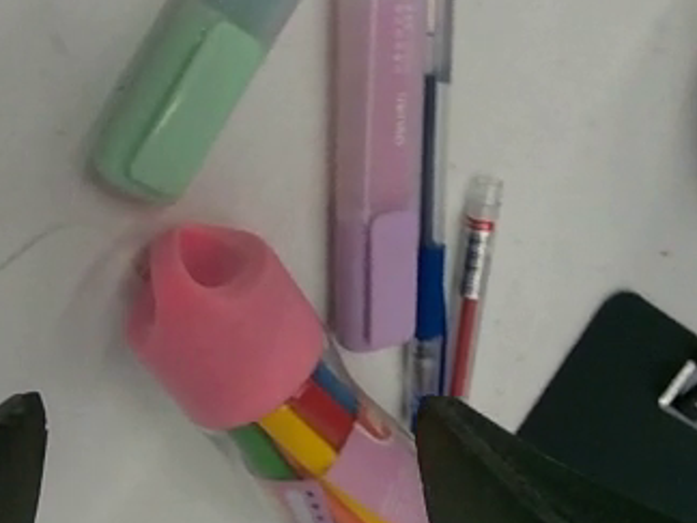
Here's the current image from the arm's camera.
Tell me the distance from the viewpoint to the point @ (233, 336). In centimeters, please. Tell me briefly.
The depth is 19.0 cm.
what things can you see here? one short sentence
there's a green highlighter, a purple highlighter, a blue pen, a thin red pen or refill, a clear container with a pink top and colorful sticks inside, and a black object on a white surface.
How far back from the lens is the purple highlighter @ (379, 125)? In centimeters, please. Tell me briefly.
The depth is 22.1 cm.
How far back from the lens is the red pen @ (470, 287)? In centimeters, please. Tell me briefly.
The depth is 26.7 cm.
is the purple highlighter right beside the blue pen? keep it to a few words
yes, right beside it
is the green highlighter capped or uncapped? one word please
capped
